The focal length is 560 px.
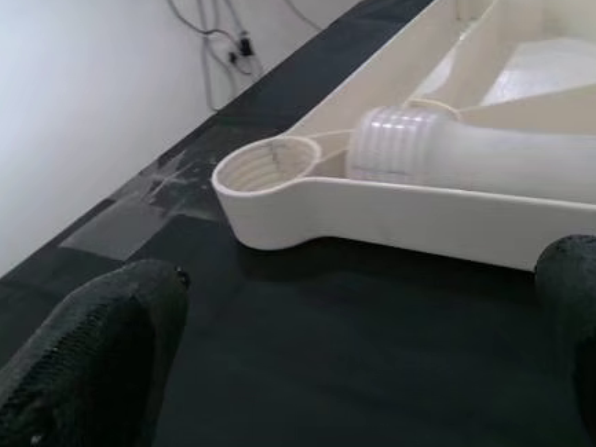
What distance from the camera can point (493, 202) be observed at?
20.1 centimetres

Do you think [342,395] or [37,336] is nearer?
[37,336]

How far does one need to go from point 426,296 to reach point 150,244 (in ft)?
0.540

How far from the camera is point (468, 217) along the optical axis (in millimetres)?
211

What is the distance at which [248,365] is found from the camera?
0.233 meters

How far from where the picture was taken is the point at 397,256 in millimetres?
264

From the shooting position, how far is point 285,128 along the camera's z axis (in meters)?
0.411

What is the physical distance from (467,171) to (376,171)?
36 mm

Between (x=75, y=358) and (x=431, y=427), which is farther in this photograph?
(x=431, y=427)

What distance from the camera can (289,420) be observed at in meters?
0.206

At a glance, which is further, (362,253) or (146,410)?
(362,253)

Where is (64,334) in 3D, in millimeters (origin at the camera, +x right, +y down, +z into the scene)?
(-29, 14, 71)

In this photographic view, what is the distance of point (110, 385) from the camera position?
7.3 centimetres

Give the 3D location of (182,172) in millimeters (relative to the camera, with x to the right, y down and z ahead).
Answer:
(-79, -34, 393)

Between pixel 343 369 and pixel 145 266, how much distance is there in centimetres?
14.2

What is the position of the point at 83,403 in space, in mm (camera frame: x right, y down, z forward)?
(-25, 21, 68)

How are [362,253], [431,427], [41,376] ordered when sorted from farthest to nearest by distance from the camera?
1. [362,253]
2. [431,427]
3. [41,376]

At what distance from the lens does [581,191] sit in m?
0.194

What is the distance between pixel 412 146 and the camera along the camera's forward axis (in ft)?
0.744

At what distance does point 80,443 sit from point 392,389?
15.4cm

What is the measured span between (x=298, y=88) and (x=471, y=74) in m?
0.152

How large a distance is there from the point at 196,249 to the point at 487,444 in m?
0.184

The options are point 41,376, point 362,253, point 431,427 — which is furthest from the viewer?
point 362,253
